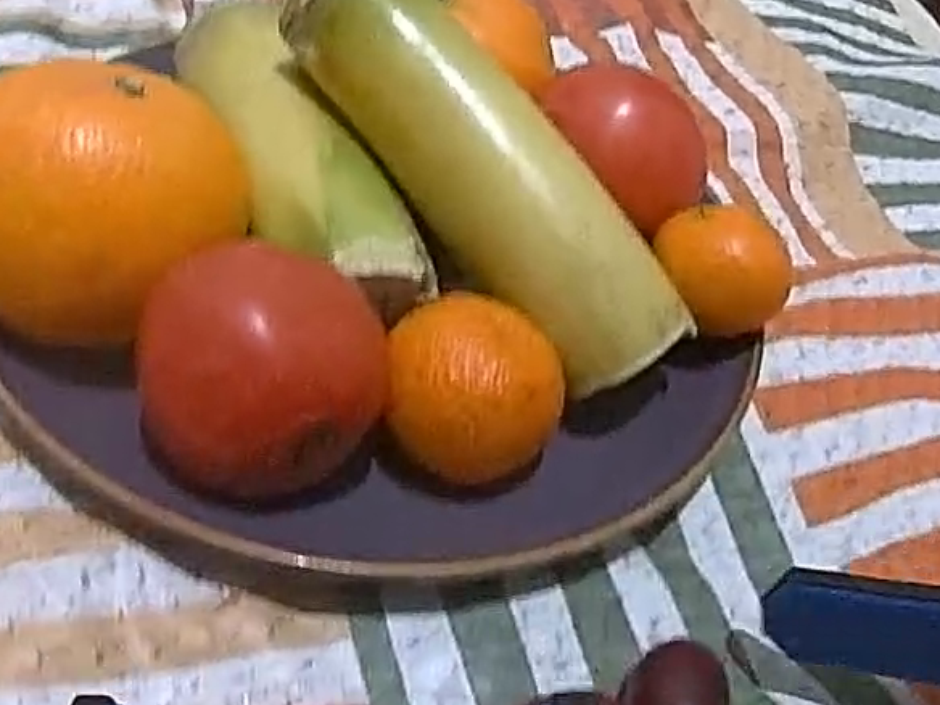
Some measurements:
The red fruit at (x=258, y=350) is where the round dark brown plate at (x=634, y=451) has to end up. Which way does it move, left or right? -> left
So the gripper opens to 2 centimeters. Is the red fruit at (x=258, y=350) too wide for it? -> yes
